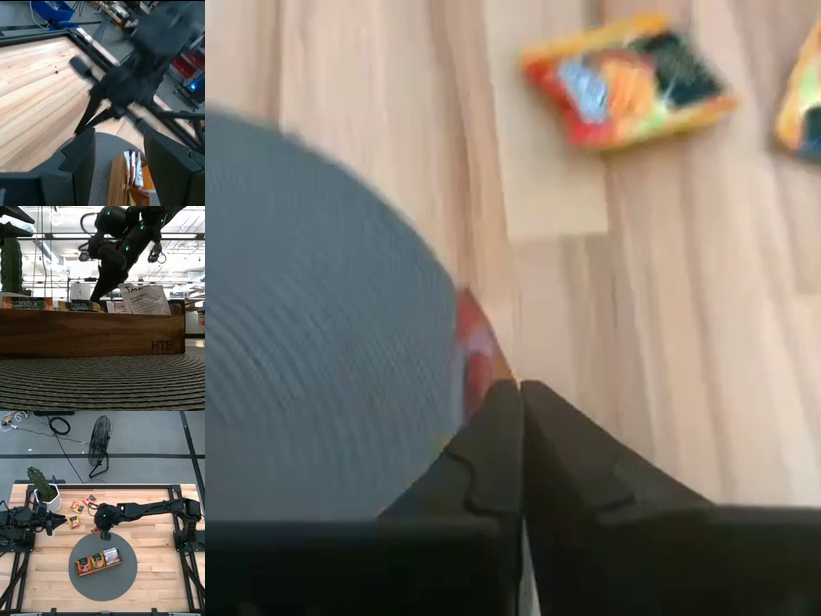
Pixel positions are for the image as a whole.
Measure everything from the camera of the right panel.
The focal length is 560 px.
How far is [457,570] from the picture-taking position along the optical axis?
3.5cm

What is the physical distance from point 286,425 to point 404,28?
0.181 metres

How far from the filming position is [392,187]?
0.741 feet

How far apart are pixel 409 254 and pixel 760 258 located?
13.9cm

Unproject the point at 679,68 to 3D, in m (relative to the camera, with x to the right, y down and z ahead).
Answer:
(0.071, -0.102, 0.243)

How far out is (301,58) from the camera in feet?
0.788

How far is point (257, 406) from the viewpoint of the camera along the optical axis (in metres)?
0.196

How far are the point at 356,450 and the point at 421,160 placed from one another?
120 millimetres

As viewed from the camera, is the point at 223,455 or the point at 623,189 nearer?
the point at 223,455

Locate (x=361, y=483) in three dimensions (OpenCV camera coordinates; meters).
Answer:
(-0.054, 0.062, 0.192)

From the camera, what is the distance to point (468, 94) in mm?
240

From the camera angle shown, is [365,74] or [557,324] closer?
[557,324]

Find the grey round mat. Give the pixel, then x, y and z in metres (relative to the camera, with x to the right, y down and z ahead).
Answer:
[265, 326], at (-0.095, 0.007, 0.205)

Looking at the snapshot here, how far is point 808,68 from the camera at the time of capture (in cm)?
24.7

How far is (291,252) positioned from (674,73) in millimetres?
177

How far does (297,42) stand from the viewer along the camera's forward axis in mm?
243

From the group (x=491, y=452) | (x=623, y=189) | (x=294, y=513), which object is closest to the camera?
(x=491, y=452)

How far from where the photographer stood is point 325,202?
0.220 meters
